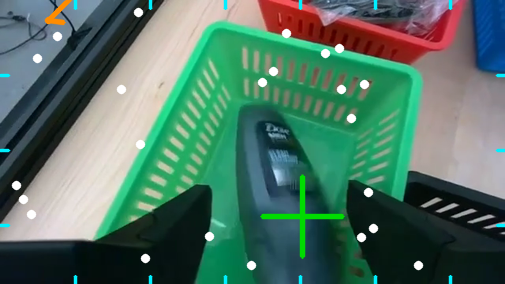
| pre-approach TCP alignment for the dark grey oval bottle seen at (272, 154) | Left by 0.002 metres and up by 0.009 metres. |
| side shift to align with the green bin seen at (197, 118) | Left by 0.043 metres. |
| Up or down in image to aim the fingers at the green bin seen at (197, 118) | Up. |
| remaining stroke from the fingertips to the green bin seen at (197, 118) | 0.047 metres. |
